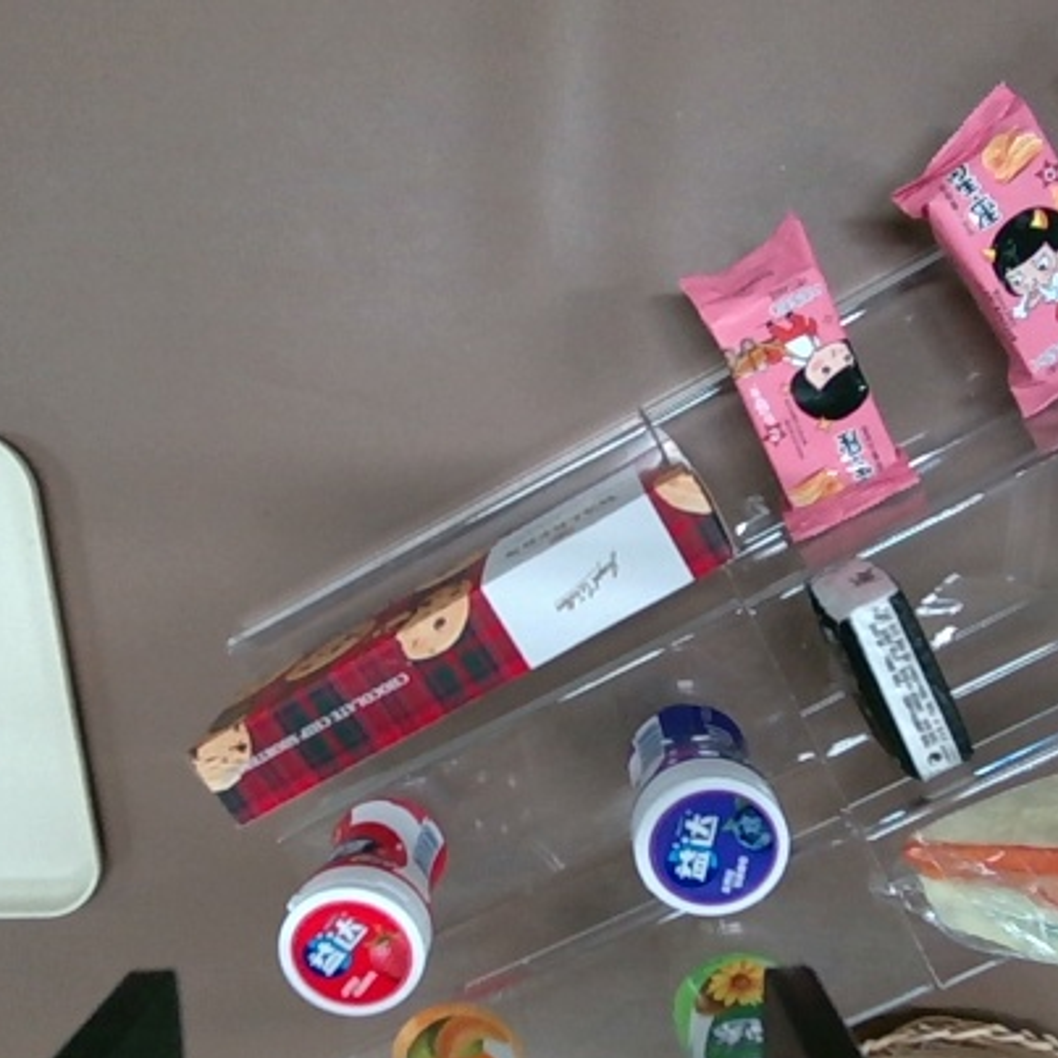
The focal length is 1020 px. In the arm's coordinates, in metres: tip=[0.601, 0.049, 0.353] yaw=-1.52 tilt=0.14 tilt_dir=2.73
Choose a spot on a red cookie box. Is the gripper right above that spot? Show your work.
Red cookie box: at (641, 536)
Spot straight below the gripper: (561, 608)
Gap right in the picture ≈ 0.031 m
Gap up in the picture ≈ 0.028 m
Picture right, in the arm's axes = (cos(yaw), sin(yaw)) = (cos(-1.52), sin(-1.52)) = (0.051, -0.999)
Picture up, in the arm's axes = (-sin(yaw), cos(yaw)) = (0.999, 0.051)
Move = gap right × picture right + gap up × picture up = 0.031 × (0.051, -0.999) + 0.028 × (0.999, 0.051) = (0.030, -0.030) m
Target = tip + move = (0.601, 0.049) + (0.030, -0.030) = (0.631, 0.019) m
Distance to move = √(0.030² + (-0.030)²) = 0.042 m
Lined up (within 0.02 m)? 0.042 ≥ 0.02, so no
